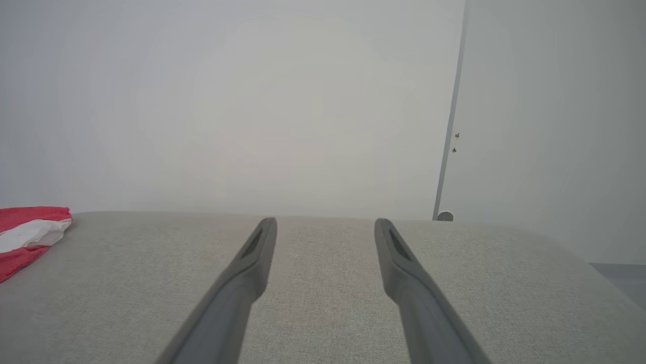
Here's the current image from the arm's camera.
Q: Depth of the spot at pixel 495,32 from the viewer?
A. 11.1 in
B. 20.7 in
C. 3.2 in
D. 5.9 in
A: B
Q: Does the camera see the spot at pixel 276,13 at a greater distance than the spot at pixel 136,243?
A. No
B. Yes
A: B
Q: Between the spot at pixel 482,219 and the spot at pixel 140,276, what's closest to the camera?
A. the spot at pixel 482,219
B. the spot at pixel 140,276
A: B
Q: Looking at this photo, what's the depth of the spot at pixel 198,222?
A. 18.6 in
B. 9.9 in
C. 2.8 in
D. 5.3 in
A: A
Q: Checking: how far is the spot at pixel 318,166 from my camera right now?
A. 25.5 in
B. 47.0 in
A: A
